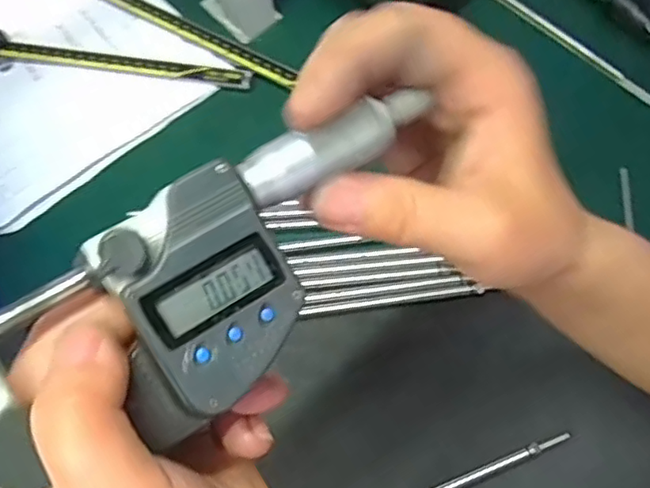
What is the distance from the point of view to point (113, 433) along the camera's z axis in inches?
5.64

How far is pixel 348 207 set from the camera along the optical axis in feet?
0.60

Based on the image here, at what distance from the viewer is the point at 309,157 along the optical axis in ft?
0.57

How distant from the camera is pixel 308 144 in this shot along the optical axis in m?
0.17

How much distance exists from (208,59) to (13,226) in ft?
0.63

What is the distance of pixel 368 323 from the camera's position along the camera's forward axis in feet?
1.22

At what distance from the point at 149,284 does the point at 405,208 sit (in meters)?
0.07

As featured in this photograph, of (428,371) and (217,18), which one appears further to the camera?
(217,18)

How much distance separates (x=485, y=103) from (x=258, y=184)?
7.3 centimetres

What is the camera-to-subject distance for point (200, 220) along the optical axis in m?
0.16

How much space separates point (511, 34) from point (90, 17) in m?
0.34

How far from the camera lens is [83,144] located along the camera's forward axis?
48.4 centimetres

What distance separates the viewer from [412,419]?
36.2 cm

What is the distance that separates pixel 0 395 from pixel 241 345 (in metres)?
0.06

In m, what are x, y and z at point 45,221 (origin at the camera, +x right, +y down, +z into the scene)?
(-0.203, -0.015, 0.460)

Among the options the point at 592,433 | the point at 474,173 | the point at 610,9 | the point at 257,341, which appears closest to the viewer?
the point at 257,341

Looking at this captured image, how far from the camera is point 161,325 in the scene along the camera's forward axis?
0.16 meters

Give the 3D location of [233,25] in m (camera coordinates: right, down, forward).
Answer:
(-0.073, -0.173, 0.511)

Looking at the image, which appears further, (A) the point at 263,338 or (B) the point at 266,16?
(B) the point at 266,16

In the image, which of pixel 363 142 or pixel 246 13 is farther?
pixel 246 13

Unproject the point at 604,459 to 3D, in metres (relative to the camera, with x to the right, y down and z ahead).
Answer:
(0.165, 0.127, 0.349)

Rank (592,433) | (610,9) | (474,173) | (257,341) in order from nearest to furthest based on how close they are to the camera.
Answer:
1. (257,341)
2. (474,173)
3. (592,433)
4. (610,9)

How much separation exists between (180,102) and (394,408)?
283 mm
